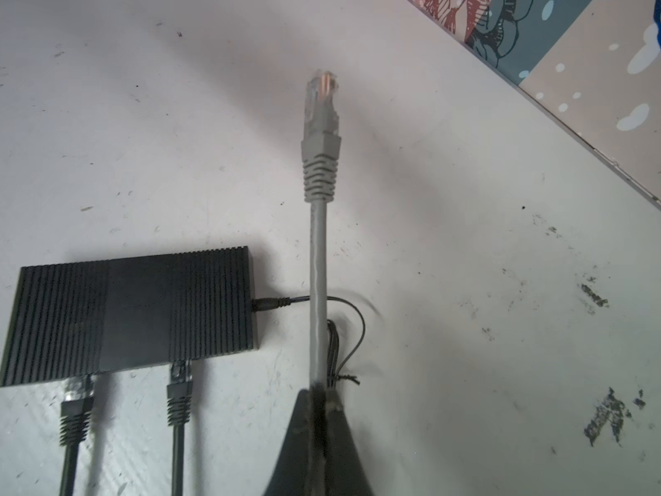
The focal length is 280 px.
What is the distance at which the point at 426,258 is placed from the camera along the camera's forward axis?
246 mm

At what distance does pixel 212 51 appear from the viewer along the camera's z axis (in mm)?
277

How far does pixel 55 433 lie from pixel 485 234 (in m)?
0.35

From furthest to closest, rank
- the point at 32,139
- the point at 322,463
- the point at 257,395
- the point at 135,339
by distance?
the point at 32,139 → the point at 257,395 → the point at 135,339 → the point at 322,463

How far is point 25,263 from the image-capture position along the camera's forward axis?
0.623ft

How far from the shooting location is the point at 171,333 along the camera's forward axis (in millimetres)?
169

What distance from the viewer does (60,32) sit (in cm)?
25.4

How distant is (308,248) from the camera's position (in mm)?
229

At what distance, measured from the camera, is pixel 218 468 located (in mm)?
174

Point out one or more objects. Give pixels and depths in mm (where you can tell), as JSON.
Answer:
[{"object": "table", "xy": [481, 257], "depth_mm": 255}, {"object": "black box", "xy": [129, 317], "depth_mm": 168}, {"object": "grey cable", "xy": [318, 279]}]

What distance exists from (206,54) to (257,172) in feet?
0.46

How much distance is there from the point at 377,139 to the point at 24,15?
0.36 meters

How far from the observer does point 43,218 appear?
201 millimetres

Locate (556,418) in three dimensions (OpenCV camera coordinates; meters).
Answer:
(0.172, 0.121, 0.222)

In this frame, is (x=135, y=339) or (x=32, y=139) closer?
(x=135, y=339)

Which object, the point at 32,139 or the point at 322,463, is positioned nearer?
the point at 322,463

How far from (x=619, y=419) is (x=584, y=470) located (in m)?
0.05

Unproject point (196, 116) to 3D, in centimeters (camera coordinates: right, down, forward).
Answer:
(-12.5, -11.4, 25.0)
